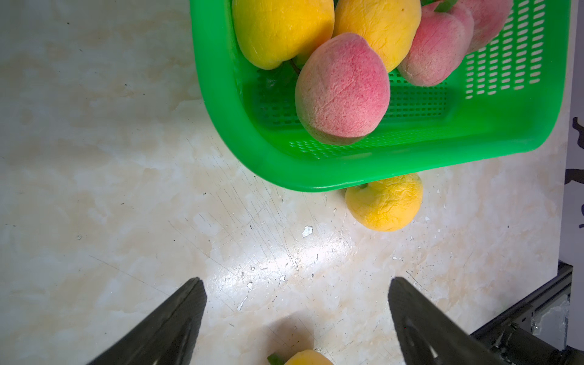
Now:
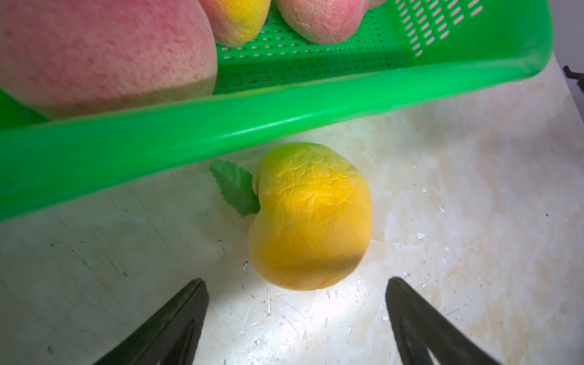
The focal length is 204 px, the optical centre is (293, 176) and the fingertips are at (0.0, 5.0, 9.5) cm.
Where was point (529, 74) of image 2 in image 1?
[527, 150]
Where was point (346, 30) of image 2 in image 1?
[432, 84]
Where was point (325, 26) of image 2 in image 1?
[423, 80]
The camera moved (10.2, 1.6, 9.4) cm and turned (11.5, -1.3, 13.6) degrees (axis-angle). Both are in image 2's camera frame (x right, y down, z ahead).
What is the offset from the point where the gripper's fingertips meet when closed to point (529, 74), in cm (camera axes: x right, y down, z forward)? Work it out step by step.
In image 1: (527, 150)
Lens distortion: small
With the camera's turn undone = (527, 150) rotated by (-11.5, 1.3, -13.6) degrees = (522, 136)
Disparity in y = 136 − 74 = 62 px
Pixels from centre = 136 − 176 = -40 px
Depth = (focal length × move down − pixels from centre × move ahead) / disparity = (204 × 1.6 − (-40) × 9.4) / 62 = (326.4 − (-376)) / 62 = 702.4 / 62 = 11.3 cm
Right of the camera ≈ 13.1 cm
Down from the camera ≈ -5.3 cm
Offset = (right, down, depth) − fingertips = (13.1, -5.3, 11.3) − (0.0, 5.0, 9.5) = (13.1, -10.3, 1.8) cm
If I closed now, would that point be between the fingertips? no
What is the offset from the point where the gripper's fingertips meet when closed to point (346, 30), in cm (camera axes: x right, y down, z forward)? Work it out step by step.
In image 1: (432, 84)
Lens distortion: small
With the camera's turn undone = (432, 84) rotated by (-11.5, 1.3, -13.6) degrees = (408, 101)
Disparity in y = 101 − 30 = 71 px
Pixels from centre = 101 − 176 = -75 px
Depth = (focal length × move down − pixels from centre × move ahead) / disparity = (204 × 1.6 − (-75) × 9.4) / 71 = (326.4 − (-705)) / 71 = 1031.4 / 71 = 14.5 cm
Right of the camera ≈ 3.8 cm
Down from the camera ≈ -9.7 cm
Offset = (right, down, depth) − fingertips = (3.8, -9.7, 14.5) − (0.0, 5.0, 9.5) = (3.8, -14.7, 5.0) cm
If I closed now, would that point be between the fingertips? no
